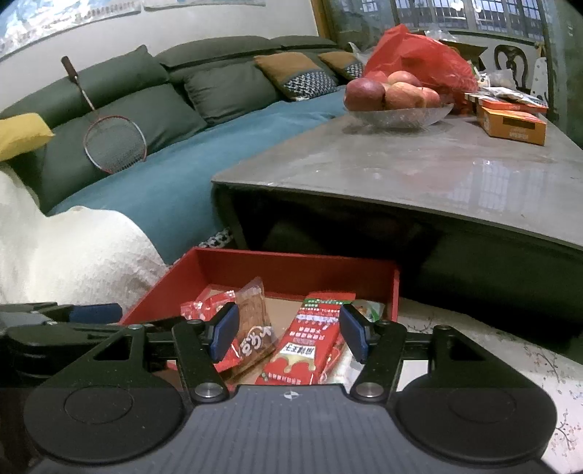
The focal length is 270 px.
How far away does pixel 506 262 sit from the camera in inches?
7.59

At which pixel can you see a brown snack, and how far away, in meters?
(253,321), 0.289 meters

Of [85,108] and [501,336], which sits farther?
[85,108]

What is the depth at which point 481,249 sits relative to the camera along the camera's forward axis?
205mm

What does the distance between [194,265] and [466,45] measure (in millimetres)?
1882

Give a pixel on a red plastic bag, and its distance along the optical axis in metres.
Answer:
(419, 54), 0.471 metres

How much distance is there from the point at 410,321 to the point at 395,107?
1.200ft

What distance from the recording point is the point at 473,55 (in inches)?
44.09

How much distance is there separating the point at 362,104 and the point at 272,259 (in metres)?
0.329

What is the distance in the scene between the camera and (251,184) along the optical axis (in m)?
0.338

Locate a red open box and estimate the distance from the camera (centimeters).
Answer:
[291, 266], 33.5 centimeters

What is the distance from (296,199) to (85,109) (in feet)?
2.926

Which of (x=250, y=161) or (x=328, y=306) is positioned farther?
(x=250, y=161)

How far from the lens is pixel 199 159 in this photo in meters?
0.475

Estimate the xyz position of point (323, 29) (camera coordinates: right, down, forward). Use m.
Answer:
(0.311, -2.040, 1.953)

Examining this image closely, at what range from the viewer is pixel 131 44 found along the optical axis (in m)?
0.907

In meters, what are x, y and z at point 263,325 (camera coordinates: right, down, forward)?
(-0.029, 0.086, 0.289)

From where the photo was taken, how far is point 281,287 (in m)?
0.359

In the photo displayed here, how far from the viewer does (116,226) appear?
314mm

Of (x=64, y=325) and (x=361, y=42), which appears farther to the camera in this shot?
(x=361, y=42)

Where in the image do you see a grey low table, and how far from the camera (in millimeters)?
[419, 164], 301 millimeters
